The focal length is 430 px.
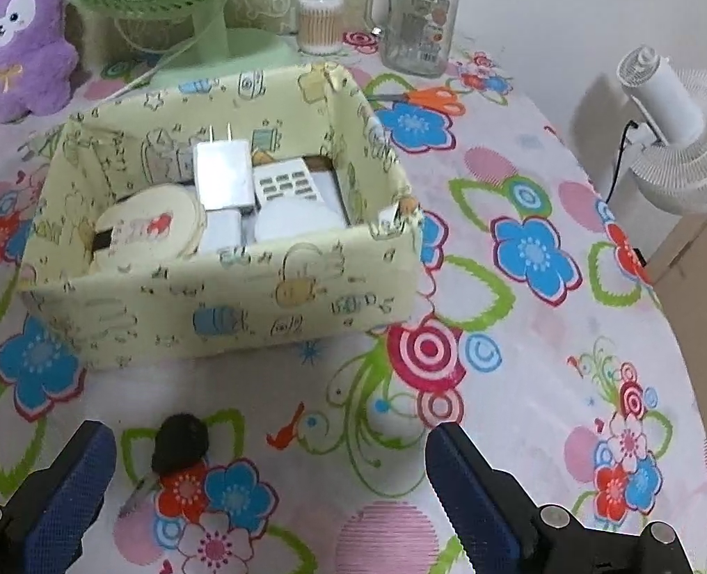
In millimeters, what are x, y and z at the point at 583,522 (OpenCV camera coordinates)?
(152, 140, 211)

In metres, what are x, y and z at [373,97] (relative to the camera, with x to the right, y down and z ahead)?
(0.027, -0.196, 0.417)

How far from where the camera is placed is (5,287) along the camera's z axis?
0.841ft

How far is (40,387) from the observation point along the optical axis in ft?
0.721

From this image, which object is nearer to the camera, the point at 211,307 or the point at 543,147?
the point at 211,307

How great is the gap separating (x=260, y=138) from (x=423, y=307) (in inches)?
6.43

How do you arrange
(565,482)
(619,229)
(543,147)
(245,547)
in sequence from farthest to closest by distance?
1. (543,147)
2. (619,229)
3. (565,482)
4. (245,547)

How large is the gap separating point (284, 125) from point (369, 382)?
18.4 cm

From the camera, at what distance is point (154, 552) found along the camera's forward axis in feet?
0.589

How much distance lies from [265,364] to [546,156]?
34.3 centimetres

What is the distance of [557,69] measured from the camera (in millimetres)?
628

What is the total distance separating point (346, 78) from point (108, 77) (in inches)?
14.61

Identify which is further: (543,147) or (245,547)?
(543,147)

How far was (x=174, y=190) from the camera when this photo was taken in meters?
0.245

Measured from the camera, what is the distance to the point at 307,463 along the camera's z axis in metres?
0.220

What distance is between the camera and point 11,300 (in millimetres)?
252

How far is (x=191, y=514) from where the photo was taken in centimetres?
19.6
